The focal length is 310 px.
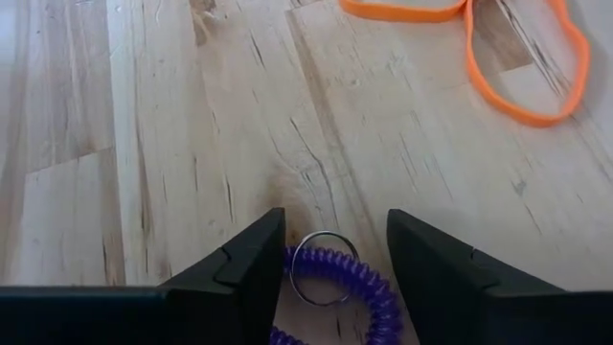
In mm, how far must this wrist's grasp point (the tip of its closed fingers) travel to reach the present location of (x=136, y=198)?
73

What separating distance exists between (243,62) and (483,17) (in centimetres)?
8.7

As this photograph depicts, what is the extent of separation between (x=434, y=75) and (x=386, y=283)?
0.226ft

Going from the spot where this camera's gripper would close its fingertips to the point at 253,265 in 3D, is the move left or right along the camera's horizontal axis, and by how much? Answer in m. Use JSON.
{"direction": "left", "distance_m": 0.022}

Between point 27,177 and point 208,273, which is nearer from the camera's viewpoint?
point 208,273

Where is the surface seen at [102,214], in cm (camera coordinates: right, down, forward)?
(-7.4, 1.4, 11.1)

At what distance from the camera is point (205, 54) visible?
0.120m

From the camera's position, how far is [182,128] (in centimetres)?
11.4

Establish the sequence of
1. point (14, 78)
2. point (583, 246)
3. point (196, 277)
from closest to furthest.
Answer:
point (196, 277) → point (583, 246) → point (14, 78)

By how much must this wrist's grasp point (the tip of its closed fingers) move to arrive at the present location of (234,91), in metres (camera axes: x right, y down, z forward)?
(-0.037, -0.050, 0.004)

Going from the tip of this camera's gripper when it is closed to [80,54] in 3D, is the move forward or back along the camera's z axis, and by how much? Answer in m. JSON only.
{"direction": "forward", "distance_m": 0.022}

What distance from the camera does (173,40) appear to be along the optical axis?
126 mm

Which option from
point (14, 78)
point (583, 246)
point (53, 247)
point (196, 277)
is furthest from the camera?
point (14, 78)

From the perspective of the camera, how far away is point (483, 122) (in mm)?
97

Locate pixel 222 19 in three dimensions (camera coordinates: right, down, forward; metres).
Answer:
(-0.035, -0.063, 0.124)

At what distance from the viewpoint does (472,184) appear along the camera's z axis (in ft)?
0.304

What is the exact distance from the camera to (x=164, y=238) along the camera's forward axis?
0.345 ft

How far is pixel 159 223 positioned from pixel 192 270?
50 mm

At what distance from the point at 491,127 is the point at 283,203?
7.0 cm

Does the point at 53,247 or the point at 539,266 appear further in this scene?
the point at 53,247

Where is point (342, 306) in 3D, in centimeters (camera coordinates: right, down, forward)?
(1.0, 3.9, 9.2)

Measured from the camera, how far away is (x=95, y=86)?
126 mm

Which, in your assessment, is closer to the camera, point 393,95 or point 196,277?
point 196,277

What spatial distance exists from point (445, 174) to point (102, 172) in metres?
0.121

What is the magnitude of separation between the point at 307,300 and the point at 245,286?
0.121 feet

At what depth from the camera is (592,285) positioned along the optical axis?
8.3 cm

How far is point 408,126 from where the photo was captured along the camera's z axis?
0.329 ft
